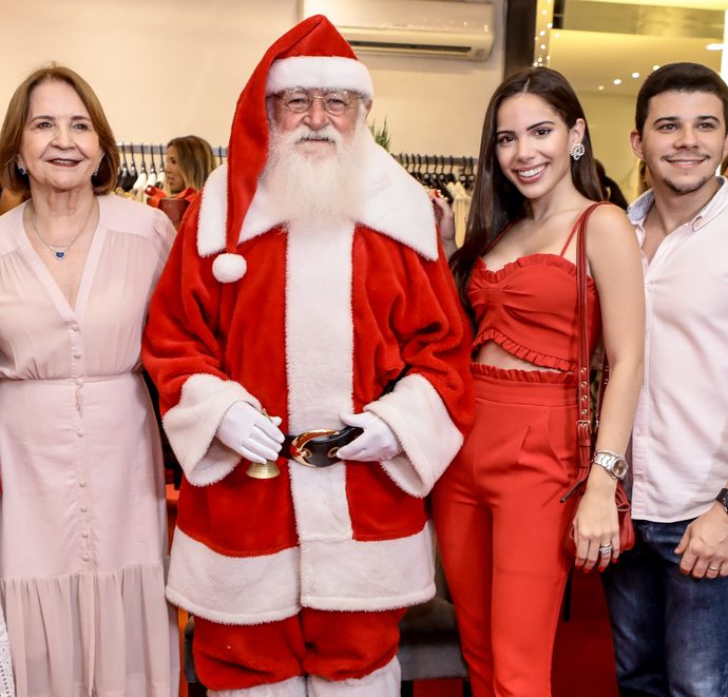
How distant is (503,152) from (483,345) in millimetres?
455

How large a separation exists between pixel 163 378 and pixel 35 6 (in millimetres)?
4401

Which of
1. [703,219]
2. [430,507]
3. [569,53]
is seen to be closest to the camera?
[703,219]

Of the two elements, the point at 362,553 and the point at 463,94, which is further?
the point at 463,94

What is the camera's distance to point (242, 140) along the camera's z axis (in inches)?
69.7

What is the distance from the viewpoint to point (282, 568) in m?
1.77

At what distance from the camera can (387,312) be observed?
179 cm

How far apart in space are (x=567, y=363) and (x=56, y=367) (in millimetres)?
1172

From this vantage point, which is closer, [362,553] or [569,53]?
[362,553]

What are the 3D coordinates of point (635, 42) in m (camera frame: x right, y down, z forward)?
(1.62, -1.82, 4.74)

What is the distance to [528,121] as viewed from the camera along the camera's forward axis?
1804 mm

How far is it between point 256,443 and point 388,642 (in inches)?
22.8

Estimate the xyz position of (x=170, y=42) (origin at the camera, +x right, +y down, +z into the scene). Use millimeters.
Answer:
(-1285, -2031, 5285)

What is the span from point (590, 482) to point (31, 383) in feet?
4.23

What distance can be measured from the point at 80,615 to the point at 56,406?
52cm

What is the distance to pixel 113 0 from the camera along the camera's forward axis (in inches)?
204

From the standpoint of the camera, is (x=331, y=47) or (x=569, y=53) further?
(x=569, y=53)

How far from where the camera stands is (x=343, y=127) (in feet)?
5.99

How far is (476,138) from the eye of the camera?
18.5 ft

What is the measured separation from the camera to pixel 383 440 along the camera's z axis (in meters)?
1.70

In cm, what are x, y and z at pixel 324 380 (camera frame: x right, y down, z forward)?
(-9, 7, 174)

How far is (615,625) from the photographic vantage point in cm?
193

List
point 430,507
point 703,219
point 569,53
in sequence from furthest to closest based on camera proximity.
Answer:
1. point 569,53
2. point 430,507
3. point 703,219
